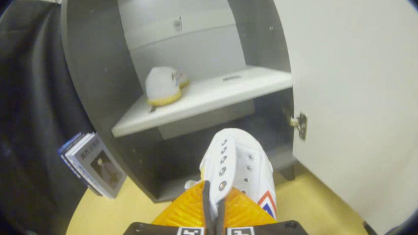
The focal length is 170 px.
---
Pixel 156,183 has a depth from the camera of 369 mm.
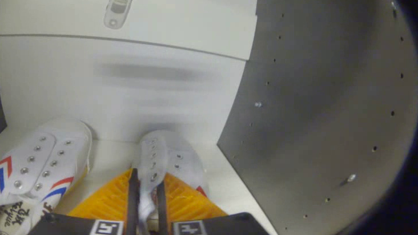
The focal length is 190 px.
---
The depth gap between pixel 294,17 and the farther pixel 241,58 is 79 mm.
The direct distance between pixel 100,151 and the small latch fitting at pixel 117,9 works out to 203 mm.
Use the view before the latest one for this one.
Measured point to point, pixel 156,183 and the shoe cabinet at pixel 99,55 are 357 mm apart.
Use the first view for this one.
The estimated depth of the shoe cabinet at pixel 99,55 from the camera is 257 mm.
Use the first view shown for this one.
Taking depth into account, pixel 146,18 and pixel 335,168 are 640 mm apart.
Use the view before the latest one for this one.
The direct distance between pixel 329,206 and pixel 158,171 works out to 492 mm.
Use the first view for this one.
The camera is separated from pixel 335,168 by 218 mm.
